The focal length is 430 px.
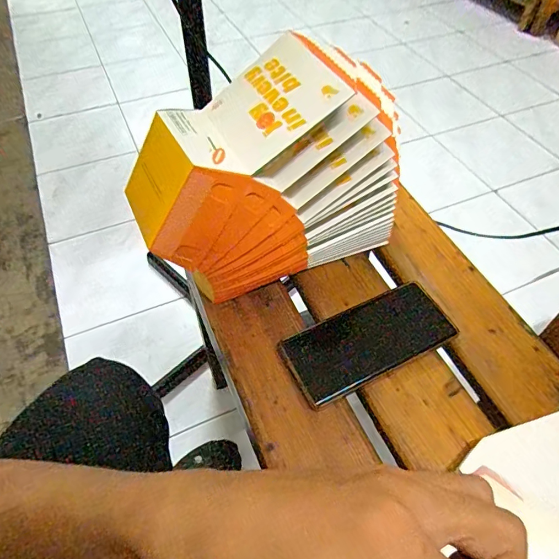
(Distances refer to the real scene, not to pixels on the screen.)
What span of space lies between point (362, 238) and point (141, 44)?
2013 mm

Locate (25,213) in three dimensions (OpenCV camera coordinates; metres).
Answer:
(-0.689, -0.180, 1.175)

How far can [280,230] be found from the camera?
15.90 inches

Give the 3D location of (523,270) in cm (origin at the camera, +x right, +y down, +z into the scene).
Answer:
(58.8, -2.2, 103.3)

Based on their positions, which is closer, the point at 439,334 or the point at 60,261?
the point at 439,334

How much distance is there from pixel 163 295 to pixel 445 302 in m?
0.722

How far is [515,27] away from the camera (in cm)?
210.2

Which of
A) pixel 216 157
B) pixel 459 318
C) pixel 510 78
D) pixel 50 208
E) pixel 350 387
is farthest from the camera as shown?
pixel 510 78

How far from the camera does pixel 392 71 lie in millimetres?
1948

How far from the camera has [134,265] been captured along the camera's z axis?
3.524 ft

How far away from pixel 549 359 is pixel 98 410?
0.430 meters

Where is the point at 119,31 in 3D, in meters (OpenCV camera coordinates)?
(-0.757, -1.176, 2.043)

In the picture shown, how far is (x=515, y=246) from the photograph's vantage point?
1.025 metres

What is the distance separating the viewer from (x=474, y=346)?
16.56 inches

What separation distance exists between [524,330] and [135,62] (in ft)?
7.326

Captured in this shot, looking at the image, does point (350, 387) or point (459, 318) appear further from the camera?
point (459, 318)

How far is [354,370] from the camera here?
0.403 metres

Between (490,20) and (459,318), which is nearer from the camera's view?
(459,318)

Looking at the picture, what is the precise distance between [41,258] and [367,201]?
0.977 meters

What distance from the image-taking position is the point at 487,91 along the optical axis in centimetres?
171.5

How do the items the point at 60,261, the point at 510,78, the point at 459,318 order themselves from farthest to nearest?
the point at 510,78 > the point at 60,261 > the point at 459,318

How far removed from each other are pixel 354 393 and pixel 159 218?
232 mm

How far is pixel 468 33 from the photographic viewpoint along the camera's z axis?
2.018m
